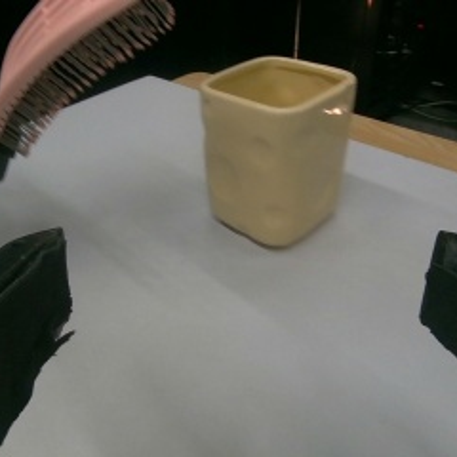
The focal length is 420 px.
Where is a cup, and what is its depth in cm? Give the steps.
Location: (286, 96)
Endpoints: (254, 240), (283, 57)
Apparent size = √((283 - 254)² + (240 - 57)²) = 185 px
Physical size ≈ 13.6 cm
Depth = focal length · physical size / apparent size = 420 · 13.6 / 185 = 30.9 cm
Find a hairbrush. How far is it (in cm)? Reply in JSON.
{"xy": [79, 35], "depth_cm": 19.2}
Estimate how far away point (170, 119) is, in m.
0.503
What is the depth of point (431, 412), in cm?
20.5
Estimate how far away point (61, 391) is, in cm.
23.2
